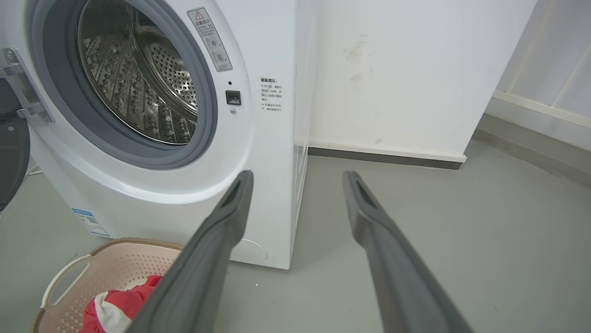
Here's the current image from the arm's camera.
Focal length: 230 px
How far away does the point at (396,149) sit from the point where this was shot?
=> Approximately 992 millimeters
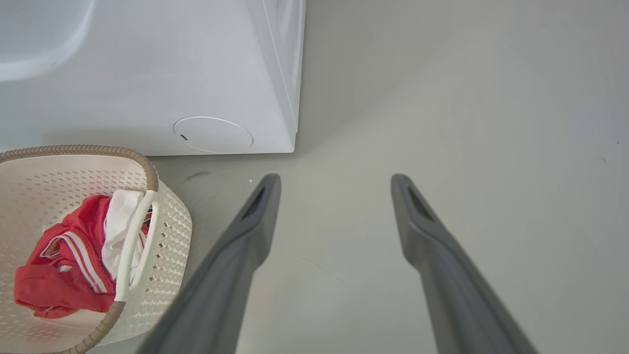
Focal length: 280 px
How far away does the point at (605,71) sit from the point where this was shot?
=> Approximately 500 millimeters
